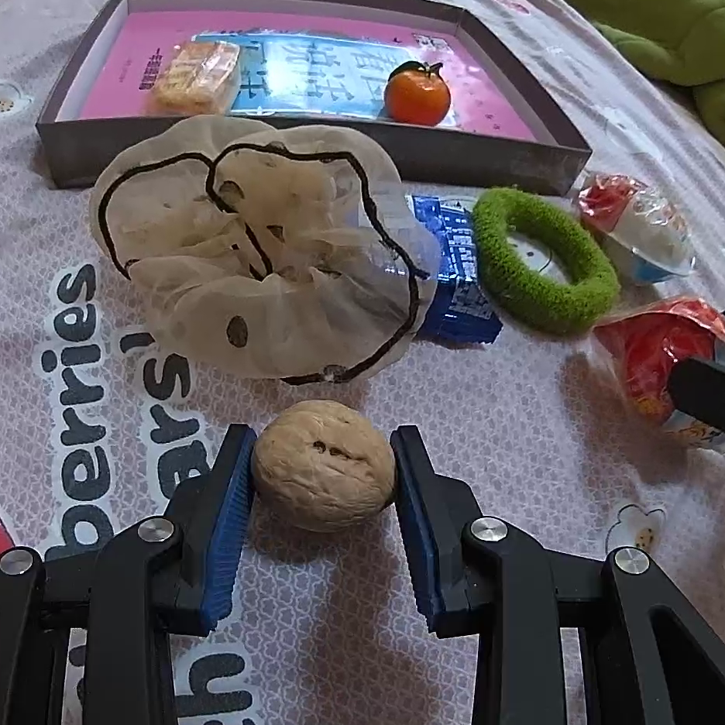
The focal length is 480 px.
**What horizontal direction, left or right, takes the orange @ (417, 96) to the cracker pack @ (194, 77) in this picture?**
left

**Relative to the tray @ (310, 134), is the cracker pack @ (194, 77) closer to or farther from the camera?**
farther

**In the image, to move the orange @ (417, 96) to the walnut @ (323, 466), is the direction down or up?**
down

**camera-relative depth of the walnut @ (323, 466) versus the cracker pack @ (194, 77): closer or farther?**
closer

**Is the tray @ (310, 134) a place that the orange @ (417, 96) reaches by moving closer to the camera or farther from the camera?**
closer

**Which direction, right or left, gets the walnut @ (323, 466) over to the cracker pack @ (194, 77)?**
left

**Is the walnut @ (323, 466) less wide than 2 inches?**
yes

